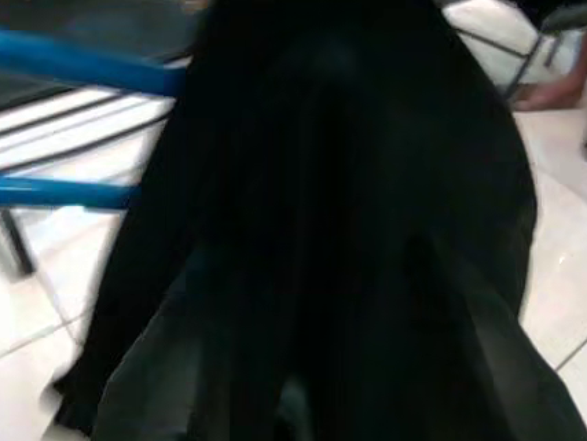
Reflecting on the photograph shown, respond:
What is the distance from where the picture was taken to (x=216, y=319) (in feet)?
0.239

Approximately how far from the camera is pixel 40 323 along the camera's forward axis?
0.899 metres

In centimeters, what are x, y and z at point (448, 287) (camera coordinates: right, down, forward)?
(2.3, 1.0, 8.5)

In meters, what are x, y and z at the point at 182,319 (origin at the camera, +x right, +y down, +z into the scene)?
(-0.014, 0.013, 0.072)

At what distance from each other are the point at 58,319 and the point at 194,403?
93.3 centimetres

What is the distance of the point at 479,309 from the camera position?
80mm

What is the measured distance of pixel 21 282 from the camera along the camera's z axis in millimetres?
945

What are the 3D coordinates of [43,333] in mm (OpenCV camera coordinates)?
(-400, 179, 889)

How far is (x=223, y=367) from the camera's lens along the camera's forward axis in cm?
6.8

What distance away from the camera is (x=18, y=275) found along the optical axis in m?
0.957

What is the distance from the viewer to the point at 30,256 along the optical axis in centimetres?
98.5

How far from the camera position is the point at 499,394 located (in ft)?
0.222

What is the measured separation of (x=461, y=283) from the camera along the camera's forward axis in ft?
0.281
